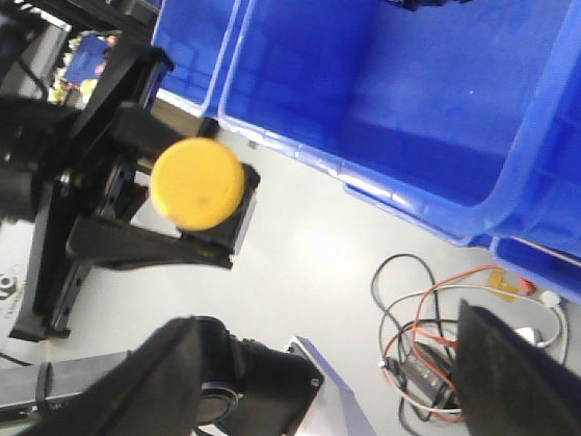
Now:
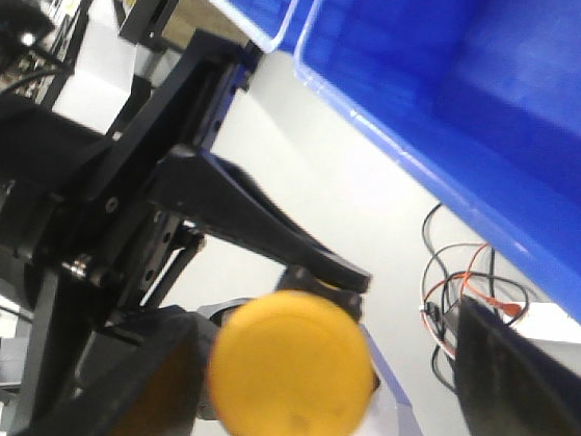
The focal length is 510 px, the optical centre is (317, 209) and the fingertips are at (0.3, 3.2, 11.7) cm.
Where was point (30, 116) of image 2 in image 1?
[29, 101]
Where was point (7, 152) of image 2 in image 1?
[13, 116]
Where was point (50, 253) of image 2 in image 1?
[47, 166]
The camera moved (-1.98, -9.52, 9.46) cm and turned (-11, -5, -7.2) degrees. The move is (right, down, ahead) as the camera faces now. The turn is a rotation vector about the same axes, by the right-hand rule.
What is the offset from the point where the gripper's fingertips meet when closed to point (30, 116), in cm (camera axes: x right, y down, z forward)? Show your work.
Same point in image 1: (29, 101)
Lens distortion: small
With the camera's turn undone = (29, 101) rotated by (11, 5, 7.2) degrees = (90, -34)
Disparity in y = -34 − 116 = -150 px
Pixels from centre = -34 − 209 = -243 px
Depth = (focal length × move down − pixels from centre × move ahead) ÷ disparity = (510 × (-9.52) − (-243) × 9.46) ÷ (-150) = (-4855.2 − (-2298.78)) ÷ (-150) = -2556.42 ÷ (-150) = 17.0 cm
Right of the camera = (x − centre x) × depth ÷ focal length = (30 − 317) × 17.0 ÷ 510 = -9.6 cm
Down from the camera = (y − centre y) × depth ÷ focal length = (116 − 209) × 17.0 ÷ 510 = -3.1 cm
Offset = (right, down, depth) − fingertips = (-9.6, -3.1, 17.0) − (0.3, 3.2, 11.7) = (-9.9, -6.3, 5.3) cm
Between the fingers? no
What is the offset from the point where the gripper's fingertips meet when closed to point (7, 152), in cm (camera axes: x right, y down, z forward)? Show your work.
Same point in image 1: (13, 116)
Lens distortion: small
With the camera's turn undone = (13, 116) rotated by (11, 5, 7.2) degrees = (74, -19)
Disparity in y = -19 − 152 = -171 px
Pixels from centre = -19 − 209 = -228 px
Depth = (focal length × move down − pixels from centre × move ahead) ÷ disparity = (510 × (-9.52) − (-228) × 9.46) ÷ (-171) = (-4855.2 − (-2156.88)) ÷ (-171) = -2698.32 ÷ (-171) = 15.8 cm
Right of the camera = (x − centre x) × depth ÷ focal length = (7 − 317) × 15.8 ÷ 510 = -9.6 cm
Down from the camera = (y − centre y) × depth ÷ focal length = (152 − 209) × 15.8 ÷ 510 = -1.8 cm
Offset = (right, down, depth) − fingertips = (-9.6, -1.8, 15.8) − (0.3, 3.2, 11.7) = (-9.9, -5.0, 4.1) cm
Between the fingers? no
